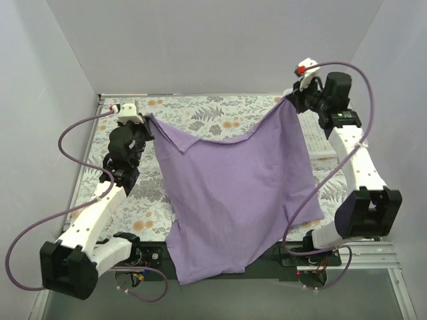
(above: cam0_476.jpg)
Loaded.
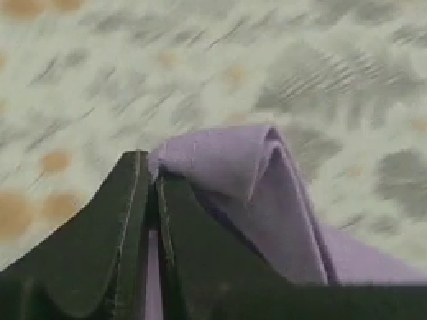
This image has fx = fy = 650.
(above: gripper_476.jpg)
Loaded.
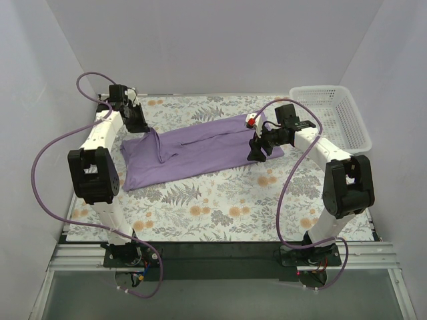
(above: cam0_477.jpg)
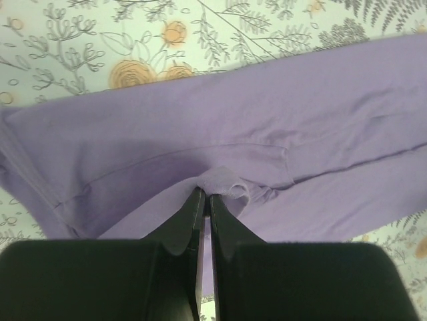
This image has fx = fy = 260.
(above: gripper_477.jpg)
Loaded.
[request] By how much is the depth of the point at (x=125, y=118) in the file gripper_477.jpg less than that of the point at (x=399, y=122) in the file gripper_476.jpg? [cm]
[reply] 31.2 cm.
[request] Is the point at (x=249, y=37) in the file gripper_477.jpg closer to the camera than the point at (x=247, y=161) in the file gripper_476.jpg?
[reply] No.
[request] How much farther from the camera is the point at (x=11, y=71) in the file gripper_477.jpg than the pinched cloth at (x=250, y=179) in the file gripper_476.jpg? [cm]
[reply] 6.0 cm.
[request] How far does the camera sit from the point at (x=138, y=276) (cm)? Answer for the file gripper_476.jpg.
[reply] About 9.0 cm.
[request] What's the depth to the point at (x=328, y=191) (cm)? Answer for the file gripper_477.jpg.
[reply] About 33.1 cm.
